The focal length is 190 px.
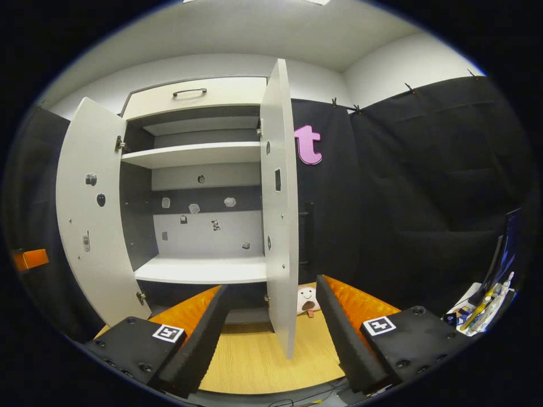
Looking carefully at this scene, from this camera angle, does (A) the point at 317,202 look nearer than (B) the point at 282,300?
No

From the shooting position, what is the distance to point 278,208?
0.32 metres

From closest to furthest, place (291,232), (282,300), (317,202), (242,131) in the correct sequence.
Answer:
(291,232)
(282,300)
(242,131)
(317,202)

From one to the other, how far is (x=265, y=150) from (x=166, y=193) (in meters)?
0.52

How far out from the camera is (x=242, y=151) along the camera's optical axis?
0.57m

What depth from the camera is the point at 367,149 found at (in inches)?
42.90

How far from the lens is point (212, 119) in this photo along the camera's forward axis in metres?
0.58

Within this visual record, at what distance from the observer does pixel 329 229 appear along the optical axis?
1069mm

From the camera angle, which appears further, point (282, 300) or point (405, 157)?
point (405, 157)

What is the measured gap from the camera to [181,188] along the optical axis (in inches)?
28.04

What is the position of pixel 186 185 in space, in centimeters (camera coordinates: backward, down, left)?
(-71.9, -8.9, 36.5)

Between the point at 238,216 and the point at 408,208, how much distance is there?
3.149ft

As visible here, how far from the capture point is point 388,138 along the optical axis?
93.1cm

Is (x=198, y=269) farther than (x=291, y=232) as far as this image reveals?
Yes

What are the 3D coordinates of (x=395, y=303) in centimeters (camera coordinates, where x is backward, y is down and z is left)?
(-80.9, 74.1, -82.5)

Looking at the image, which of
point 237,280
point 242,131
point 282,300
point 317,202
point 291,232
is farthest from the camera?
point 317,202

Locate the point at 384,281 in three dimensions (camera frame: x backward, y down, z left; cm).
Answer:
(-92.6, 58.0, -75.4)

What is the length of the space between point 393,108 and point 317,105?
1.771 feet

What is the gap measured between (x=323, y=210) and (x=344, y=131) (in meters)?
0.65

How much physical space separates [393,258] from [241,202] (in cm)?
99.2

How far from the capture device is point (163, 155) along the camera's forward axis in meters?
0.47

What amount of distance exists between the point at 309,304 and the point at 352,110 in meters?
1.50

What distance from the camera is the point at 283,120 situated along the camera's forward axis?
0.859ft
